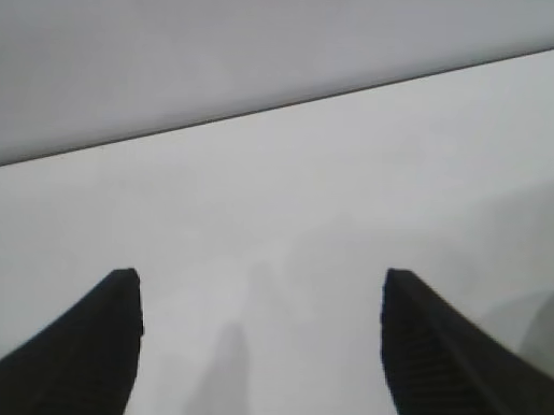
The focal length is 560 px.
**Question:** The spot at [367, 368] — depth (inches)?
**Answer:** Close to 10.5 in.

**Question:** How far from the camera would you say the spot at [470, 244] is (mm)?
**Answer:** I'd say 298 mm.

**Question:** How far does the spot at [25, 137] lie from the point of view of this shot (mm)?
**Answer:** Its depth is about 282 mm.

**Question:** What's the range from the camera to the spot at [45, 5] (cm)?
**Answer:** Roughly 20.9 cm from the viewpoint.

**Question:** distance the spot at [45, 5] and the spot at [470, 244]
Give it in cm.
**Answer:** That's roughly 23.2 cm.

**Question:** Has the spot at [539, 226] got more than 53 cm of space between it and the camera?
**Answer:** no

